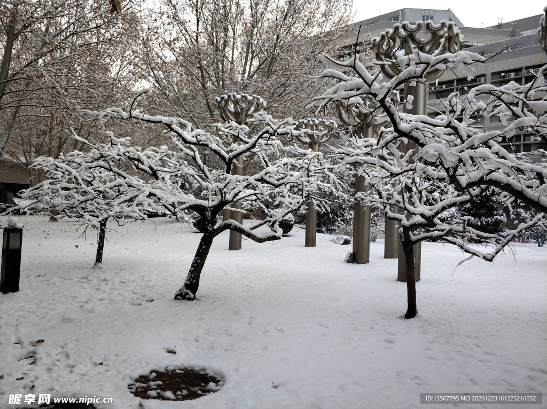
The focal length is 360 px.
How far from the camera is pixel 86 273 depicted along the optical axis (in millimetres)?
8414

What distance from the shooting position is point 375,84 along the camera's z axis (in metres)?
2.71

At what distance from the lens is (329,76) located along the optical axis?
274 cm

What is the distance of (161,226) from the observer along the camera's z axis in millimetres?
20000

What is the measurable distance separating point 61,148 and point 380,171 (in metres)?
19.4

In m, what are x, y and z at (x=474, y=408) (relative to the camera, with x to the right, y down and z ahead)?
(1.83, 1.85, 3.30)

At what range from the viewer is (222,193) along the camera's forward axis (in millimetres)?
6305

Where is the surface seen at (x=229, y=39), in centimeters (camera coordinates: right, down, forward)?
(-167, -633, 1387)

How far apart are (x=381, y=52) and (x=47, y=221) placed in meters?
20.8

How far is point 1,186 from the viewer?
1050 inches

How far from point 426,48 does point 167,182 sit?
23.0 feet

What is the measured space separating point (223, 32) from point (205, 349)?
12.4 metres

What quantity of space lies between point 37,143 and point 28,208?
19.8 metres

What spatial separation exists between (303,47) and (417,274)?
10.5 metres

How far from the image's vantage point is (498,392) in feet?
11.5

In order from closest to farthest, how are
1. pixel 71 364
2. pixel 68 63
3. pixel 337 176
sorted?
pixel 71 364 < pixel 68 63 < pixel 337 176

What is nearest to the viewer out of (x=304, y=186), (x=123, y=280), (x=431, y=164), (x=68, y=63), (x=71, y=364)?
(x=71, y=364)

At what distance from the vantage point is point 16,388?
3.48 meters

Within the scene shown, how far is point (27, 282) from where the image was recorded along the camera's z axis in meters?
7.29

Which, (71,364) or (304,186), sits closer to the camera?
(71,364)

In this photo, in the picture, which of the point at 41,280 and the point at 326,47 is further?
the point at 326,47

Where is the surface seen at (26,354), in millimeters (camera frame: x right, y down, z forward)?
(-2926, 1775, 4293)
